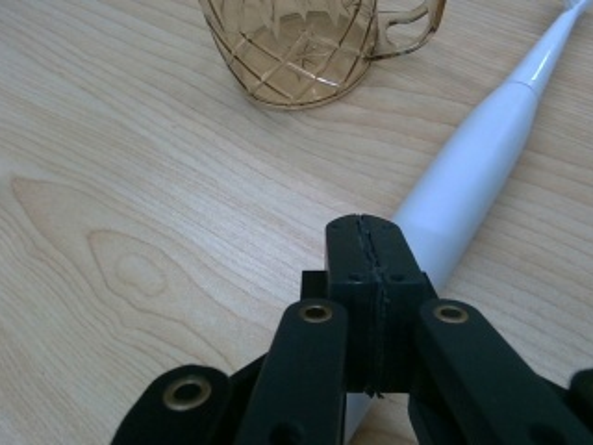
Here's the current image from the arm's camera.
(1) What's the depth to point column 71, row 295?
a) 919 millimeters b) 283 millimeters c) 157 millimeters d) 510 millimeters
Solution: c) 157 millimeters
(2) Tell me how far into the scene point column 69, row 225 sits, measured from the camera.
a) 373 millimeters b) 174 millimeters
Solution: b) 174 millimeters
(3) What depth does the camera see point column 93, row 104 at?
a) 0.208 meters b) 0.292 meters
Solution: a) 0.208 meters
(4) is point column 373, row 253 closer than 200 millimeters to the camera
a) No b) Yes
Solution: b) Yes
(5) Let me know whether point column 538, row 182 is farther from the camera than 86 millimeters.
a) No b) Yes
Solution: b) Yes
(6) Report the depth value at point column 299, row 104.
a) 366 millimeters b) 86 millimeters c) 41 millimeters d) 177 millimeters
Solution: d) 177 millimeters
